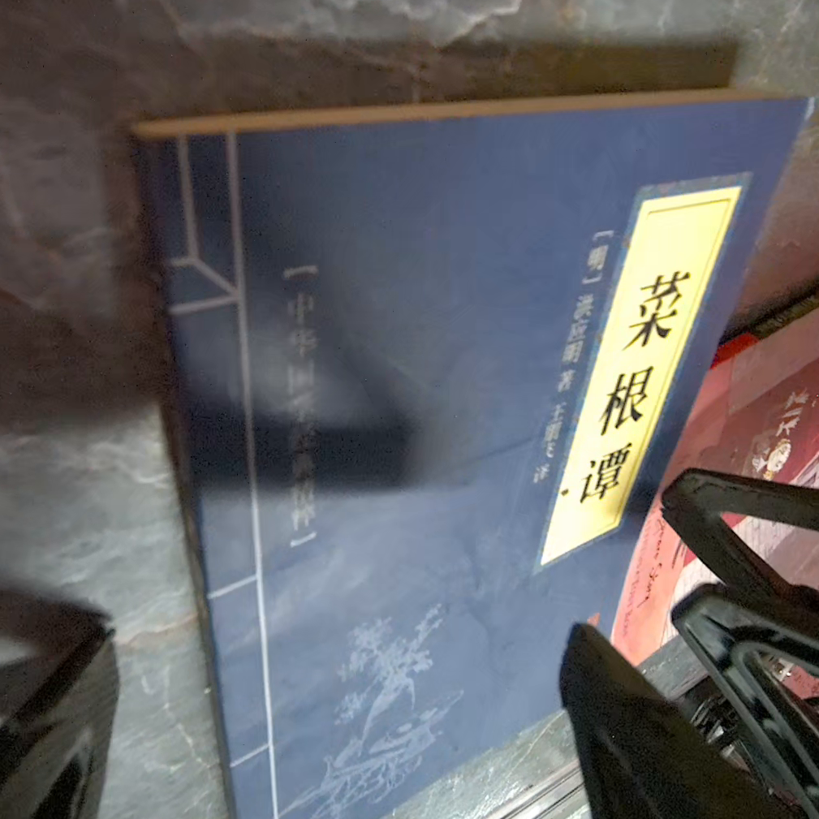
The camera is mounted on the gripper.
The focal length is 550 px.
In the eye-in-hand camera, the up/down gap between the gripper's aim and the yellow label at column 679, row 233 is 57 millimeters up.
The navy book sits 89 millimeters from the camera.
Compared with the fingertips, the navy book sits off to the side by 19 millimeters to the right.
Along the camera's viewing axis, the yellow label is 112 millimeters out.
